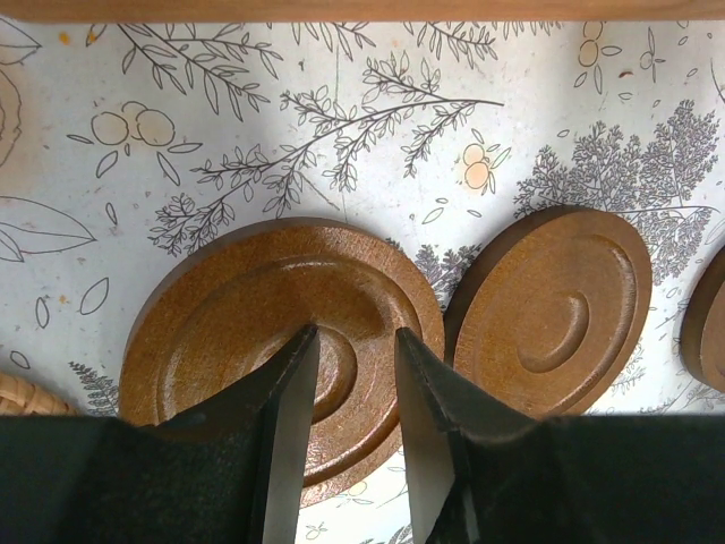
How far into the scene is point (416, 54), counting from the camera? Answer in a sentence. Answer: Point (416, 54) has a depth from the camera of 13.4 cm.
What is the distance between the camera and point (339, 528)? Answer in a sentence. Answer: Point (339, 528) is at a depth of 19.5 cm.
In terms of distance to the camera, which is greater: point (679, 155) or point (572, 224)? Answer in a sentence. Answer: Between point (679, 155) and point (572, 224), the greater distance from the camera belongs to point (679, 155).
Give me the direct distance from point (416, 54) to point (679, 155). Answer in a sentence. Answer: The 3D distance between point (416, 54) and point (679, 155) comes to 14.2 cm.
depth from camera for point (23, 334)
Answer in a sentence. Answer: Point (23, 334) sits 11.8 cm from the camera.
